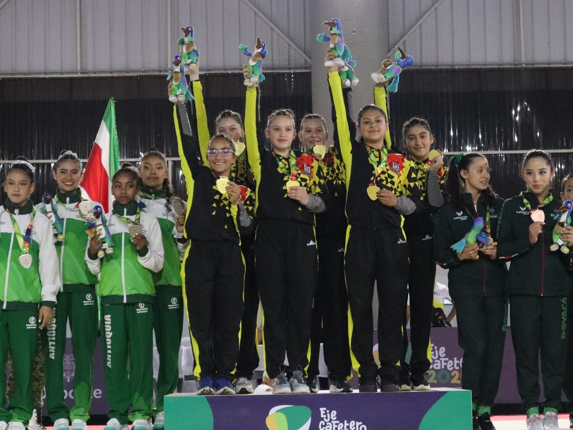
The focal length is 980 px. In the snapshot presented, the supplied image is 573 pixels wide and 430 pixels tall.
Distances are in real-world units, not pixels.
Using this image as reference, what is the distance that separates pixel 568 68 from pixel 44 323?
420 inches

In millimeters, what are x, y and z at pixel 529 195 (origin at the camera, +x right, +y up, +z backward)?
(1564, 125, -6290)

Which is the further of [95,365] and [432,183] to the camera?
[95,365]

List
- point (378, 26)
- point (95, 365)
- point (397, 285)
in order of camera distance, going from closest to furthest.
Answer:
point (397, 285)
point (95, 365)
point (378, 26)

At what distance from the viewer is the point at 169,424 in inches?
230

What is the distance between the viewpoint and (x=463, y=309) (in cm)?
614

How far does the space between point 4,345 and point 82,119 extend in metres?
8.90

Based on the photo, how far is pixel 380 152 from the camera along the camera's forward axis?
620cm

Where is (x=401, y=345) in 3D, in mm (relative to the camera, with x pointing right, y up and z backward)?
(726, -823, -6163)

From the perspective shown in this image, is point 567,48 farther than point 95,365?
Yes

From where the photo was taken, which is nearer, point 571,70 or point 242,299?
point 242,299

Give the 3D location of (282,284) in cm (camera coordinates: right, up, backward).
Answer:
(-3, -43, -600)

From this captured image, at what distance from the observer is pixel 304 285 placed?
235 inches

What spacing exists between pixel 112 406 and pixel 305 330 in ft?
4.46

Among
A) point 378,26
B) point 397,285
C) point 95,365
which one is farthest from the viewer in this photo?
point 378,26

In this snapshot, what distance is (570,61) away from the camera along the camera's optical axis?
1474 centimetres

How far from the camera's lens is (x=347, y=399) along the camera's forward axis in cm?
587

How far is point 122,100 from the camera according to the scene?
48.3 feet

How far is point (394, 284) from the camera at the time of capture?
5999 millimetres

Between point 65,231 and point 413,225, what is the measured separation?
7.53 ft

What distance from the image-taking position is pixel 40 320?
20.6 feet

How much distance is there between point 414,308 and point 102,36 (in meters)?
9.85

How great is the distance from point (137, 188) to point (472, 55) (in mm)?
9170
